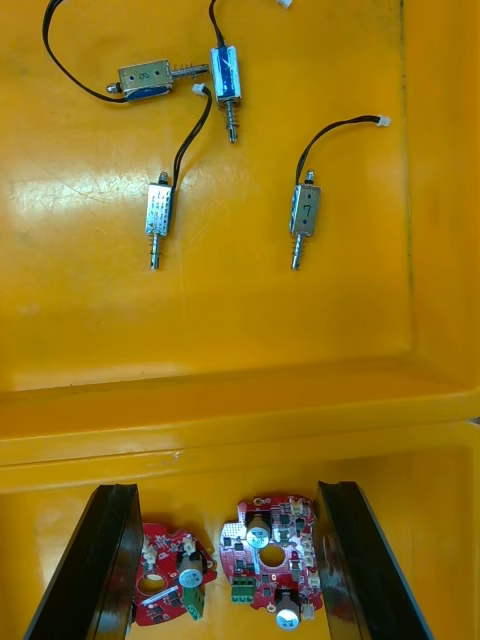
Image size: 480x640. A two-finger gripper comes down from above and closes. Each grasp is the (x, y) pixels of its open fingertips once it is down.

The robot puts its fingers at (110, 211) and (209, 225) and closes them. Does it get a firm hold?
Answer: Yes

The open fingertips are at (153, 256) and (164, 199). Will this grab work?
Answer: No

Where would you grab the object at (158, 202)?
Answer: [[130, 224], [187, 232]]

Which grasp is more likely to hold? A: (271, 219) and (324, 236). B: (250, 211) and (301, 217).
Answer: A

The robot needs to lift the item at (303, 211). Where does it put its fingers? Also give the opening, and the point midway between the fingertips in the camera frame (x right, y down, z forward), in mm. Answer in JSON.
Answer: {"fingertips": [[269, 226], [327, 234]], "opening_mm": 37, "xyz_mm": [43, -50, 248]}

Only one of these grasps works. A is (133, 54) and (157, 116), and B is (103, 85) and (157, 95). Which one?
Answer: A

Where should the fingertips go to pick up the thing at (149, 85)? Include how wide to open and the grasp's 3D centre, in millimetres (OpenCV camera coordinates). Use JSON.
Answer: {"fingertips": [[153, 51], [166, 114]], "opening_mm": 37, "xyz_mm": [-43, -137, 235]}

